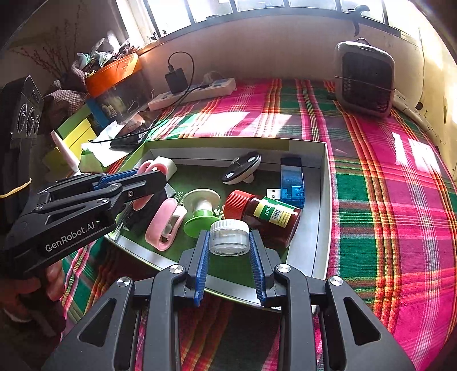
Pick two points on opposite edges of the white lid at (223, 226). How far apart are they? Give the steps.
Physical size ≈ 2.5 cm
Opposite edges: (210, 226), (248, 226)
Size in pixels = 248 − 210 = 38 px
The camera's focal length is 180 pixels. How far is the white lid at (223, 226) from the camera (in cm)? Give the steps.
Distance = focal length × physical size ÷ size in pixels = 180 × 2.5 ÷ 38 = 11.8 cm
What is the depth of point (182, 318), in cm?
11.1
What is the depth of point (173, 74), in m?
0.37
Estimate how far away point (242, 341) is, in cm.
9.2
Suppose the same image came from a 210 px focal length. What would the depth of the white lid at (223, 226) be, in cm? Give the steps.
Distance = focal length × physical size ÷ size in pixels = 210 × 2.5 ÷ 38 = 13.8 cm
